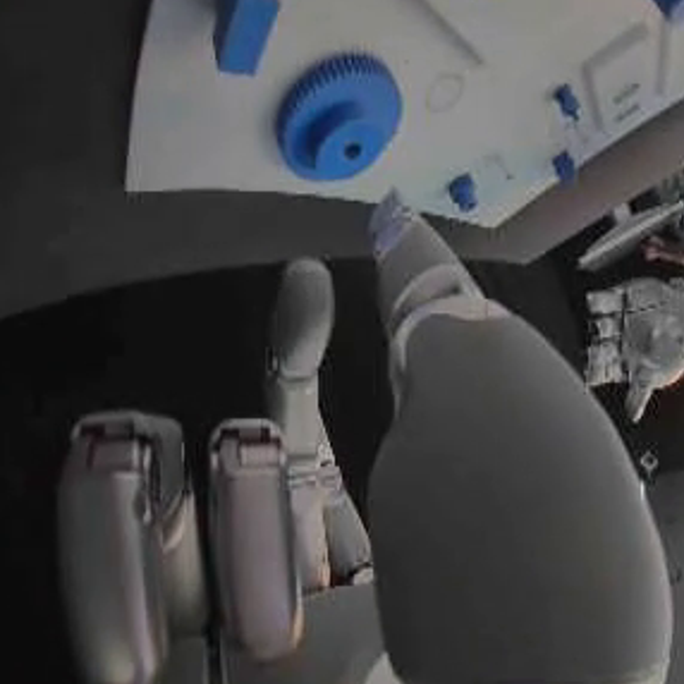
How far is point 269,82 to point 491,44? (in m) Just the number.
0.107

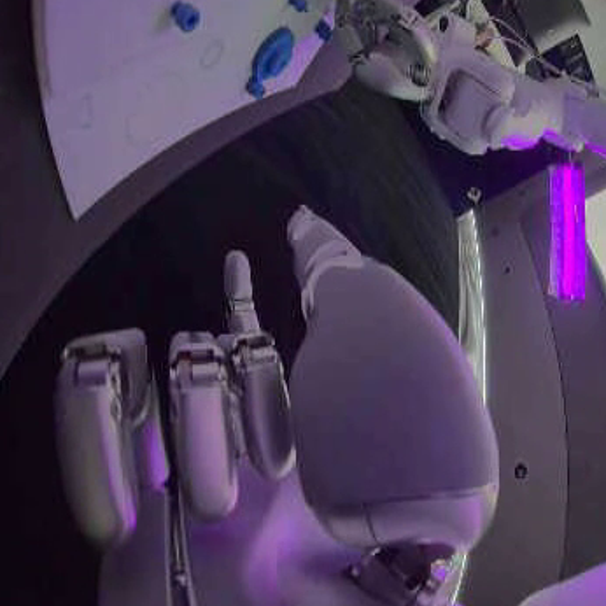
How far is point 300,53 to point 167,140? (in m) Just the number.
0.226

